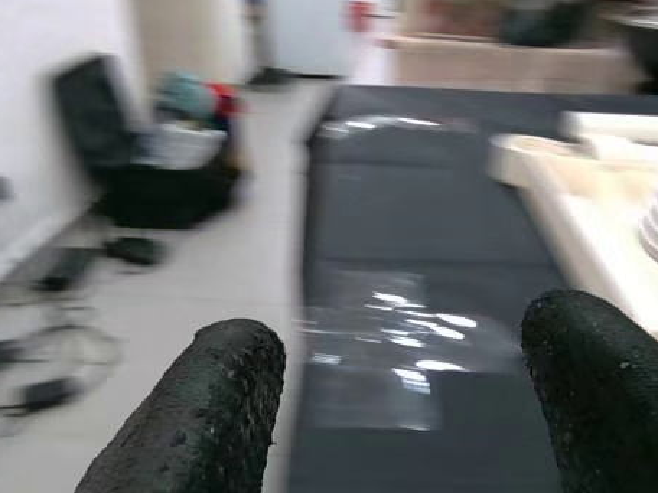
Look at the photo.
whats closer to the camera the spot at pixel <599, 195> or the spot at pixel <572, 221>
spot at pixel <572, 221>

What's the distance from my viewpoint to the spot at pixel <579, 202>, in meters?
0.452

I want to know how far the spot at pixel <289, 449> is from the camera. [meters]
0.252

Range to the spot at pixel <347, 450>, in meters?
0.250

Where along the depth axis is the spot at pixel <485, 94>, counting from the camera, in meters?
0.824

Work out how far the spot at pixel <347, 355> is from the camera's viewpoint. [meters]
0.312

